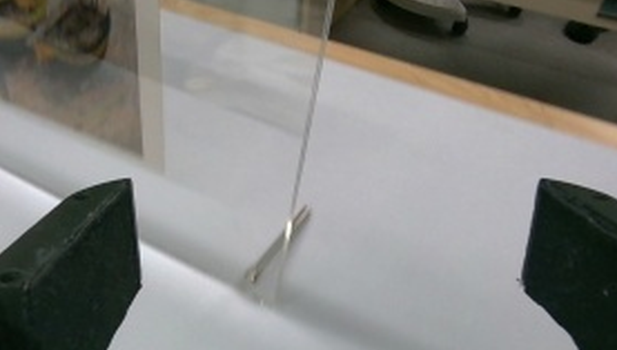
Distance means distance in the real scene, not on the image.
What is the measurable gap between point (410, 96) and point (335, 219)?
0.153 m

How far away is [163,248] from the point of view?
0.875ft

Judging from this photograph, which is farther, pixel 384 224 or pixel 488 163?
pixel 488 163

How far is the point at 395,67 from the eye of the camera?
18.22 inches

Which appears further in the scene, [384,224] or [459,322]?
[384,224]

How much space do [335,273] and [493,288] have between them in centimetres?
8.6

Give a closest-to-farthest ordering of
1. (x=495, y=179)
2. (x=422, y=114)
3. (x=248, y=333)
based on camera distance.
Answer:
(x=248, y=333)
(x=495, y=179)
(x=422, y=114)

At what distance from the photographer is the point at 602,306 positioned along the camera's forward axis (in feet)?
0.260

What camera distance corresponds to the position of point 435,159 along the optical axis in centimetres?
34.2

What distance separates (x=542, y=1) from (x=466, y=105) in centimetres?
104.1

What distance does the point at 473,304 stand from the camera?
25.8 centimetres

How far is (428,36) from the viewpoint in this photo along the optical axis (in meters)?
1.764

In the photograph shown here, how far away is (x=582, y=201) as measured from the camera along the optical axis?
3.35 inches

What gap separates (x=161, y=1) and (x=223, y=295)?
14.6cm

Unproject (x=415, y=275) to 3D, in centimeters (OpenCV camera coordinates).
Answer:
(5.8, 5.5, 26.8)

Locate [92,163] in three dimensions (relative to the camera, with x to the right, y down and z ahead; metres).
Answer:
(-0.140, -0.007, 0.308)

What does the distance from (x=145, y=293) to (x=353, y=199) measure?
13.5cm

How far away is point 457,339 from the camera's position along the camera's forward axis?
24.2 cm

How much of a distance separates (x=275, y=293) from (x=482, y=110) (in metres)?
0.237

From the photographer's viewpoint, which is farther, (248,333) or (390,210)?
(390,210)

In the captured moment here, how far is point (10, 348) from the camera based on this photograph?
0.063 m

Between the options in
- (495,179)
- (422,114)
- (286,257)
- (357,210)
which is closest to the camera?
(286,257)

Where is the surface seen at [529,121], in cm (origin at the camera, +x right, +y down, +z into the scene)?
(17.3, -4.2, 38.5)
